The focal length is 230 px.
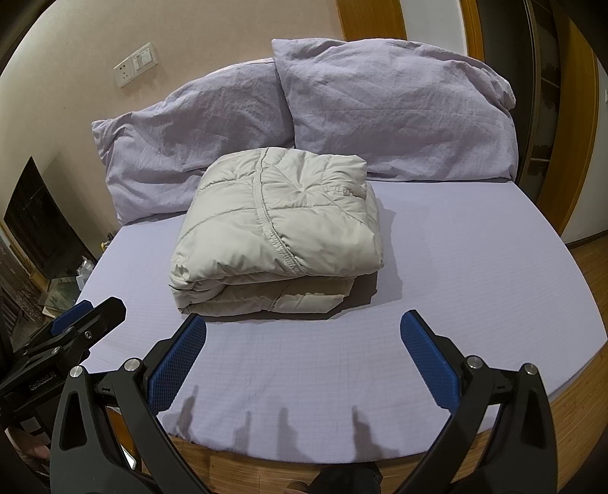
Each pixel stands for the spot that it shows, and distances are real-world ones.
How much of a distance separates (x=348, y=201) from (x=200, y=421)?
336 mm

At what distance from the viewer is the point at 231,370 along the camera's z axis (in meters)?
0.26

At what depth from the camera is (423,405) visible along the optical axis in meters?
0.19

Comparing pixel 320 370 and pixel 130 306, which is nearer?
pixel 320 370

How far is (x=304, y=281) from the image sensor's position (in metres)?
0.28

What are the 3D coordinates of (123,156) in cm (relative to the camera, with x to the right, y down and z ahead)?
(-51.6, -26.1, 48.4)

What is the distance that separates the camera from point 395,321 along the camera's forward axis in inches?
10.59

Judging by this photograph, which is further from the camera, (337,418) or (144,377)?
(337,418)

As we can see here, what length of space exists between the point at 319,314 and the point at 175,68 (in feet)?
2.37

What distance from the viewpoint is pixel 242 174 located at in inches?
13.91

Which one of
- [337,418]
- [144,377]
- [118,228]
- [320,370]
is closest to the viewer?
[144,377]

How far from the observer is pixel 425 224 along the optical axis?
1.226ft

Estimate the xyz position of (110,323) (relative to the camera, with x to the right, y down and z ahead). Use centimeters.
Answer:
(-12.8, 5.0, 10.9)

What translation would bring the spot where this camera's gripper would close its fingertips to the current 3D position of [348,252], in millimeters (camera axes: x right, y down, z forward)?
(46, -32, 121)

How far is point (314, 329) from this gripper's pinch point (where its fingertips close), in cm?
16.8

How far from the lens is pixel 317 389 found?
228mm

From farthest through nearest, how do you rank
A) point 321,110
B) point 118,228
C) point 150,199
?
point 118,228 > point 150,199 > point 321,110

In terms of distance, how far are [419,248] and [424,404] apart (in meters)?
0.23

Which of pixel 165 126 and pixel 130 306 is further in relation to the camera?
pixel 165 126

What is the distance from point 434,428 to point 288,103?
2.065 feet

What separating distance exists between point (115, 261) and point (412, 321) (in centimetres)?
69.3

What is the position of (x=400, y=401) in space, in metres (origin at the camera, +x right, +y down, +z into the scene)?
(0.102, 0.164, 0.198)

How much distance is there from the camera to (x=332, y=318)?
290mm

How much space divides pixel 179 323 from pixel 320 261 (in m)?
0.25

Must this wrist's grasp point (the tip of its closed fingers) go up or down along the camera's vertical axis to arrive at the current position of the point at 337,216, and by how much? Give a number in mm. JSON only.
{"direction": "up", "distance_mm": 74}

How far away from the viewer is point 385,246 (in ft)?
1.18

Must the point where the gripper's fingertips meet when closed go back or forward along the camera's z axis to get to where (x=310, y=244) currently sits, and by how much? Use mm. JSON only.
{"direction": "forward", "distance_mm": 122}
